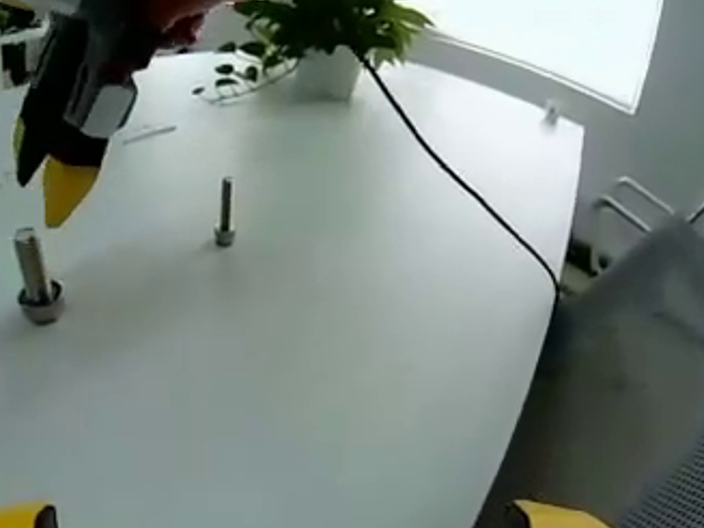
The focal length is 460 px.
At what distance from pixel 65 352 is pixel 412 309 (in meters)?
0.258

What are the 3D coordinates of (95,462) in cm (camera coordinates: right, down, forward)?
(-12.9, 10.1, 19.0)

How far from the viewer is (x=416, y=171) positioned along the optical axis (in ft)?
2.110

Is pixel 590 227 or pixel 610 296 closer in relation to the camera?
pixel 610 296

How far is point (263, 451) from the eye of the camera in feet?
0.735

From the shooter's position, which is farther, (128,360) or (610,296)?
(610,296)

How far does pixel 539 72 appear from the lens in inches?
82.96

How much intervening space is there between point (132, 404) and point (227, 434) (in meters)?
0.059

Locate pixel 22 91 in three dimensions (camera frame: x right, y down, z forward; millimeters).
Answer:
(-715, -422, 782)

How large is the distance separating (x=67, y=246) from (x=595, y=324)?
0.458 meters

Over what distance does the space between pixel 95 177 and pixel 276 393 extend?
0.164 meters

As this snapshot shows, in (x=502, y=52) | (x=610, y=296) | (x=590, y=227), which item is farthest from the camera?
(x=502, y=52)

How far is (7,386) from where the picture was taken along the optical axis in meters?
0.209

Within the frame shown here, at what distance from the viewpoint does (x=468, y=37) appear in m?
2.221

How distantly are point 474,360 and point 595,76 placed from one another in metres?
2.323

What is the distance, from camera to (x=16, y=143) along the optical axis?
9.00 inches

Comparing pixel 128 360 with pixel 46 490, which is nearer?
pixel 46 490

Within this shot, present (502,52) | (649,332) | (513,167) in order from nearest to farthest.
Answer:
1. (649,332)
2. (513,167)
3. (502,52)

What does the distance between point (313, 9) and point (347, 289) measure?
68.6 centimetres

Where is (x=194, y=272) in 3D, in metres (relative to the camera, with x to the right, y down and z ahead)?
(-0.123, 0.006, 0.342)

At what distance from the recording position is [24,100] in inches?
8.60

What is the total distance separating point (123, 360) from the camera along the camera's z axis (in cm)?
25.1

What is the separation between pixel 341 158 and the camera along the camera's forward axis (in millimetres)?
629
